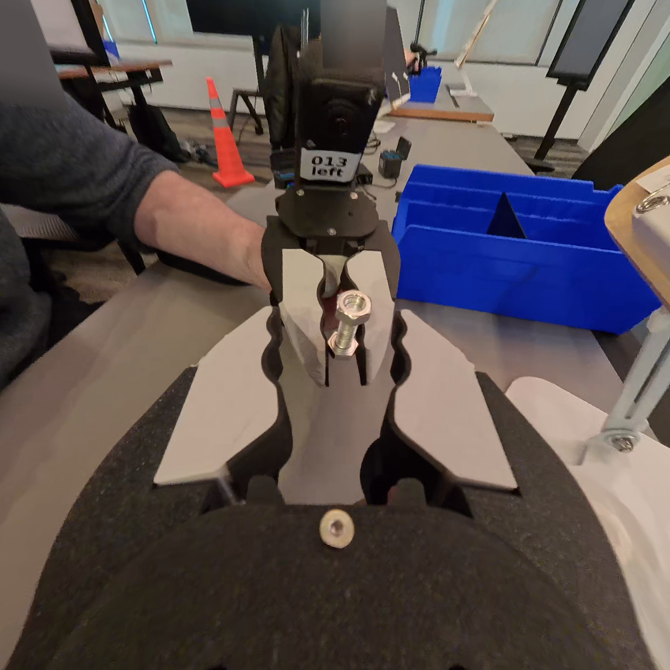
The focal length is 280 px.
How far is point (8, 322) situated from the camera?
0.884 ft

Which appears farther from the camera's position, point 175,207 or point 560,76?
point 560,76

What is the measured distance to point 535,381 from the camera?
0.275 m

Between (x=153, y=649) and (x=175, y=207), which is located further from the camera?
(x=175, y=207)

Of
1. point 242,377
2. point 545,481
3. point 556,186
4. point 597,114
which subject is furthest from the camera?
point 597,114

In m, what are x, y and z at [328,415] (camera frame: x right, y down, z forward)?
(-0.005, 0.071, 0.248)

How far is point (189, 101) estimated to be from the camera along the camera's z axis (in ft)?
14.547

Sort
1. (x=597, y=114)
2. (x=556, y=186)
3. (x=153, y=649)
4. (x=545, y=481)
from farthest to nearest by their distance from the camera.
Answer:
(x=597, y=114) → (x=556, y=186) → (x=545, y=481) → (x=153, y=649)

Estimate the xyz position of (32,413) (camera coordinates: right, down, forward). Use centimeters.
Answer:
(-25.7, 6.7, 23.9)

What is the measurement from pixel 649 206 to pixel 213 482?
0.215 metres

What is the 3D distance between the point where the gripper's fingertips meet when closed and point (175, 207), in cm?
30.5

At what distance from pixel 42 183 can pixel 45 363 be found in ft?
0.601

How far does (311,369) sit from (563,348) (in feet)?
1.011

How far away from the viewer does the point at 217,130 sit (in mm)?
2340

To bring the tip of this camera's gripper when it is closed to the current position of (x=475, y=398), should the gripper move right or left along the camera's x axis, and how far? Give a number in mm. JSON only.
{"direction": "right", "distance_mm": 39}

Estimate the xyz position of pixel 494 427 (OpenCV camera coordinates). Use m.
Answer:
(0.041, 0.024, 0.072)

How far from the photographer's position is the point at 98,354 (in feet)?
0.933

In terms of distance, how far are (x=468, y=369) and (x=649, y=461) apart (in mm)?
262

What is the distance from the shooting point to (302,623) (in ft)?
0.129

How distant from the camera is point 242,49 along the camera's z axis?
3.884 m

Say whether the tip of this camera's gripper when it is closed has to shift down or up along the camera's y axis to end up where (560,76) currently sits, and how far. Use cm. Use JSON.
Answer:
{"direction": "up", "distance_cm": 112.0}

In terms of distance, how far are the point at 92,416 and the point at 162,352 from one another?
0.254 ft

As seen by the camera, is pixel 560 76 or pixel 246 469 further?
pixel 560 76

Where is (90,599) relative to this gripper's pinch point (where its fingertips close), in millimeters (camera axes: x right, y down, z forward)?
(-39, 52, -99)

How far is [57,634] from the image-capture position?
41 millimetres

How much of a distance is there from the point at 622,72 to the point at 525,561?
18.552ft

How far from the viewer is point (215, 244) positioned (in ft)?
1.075
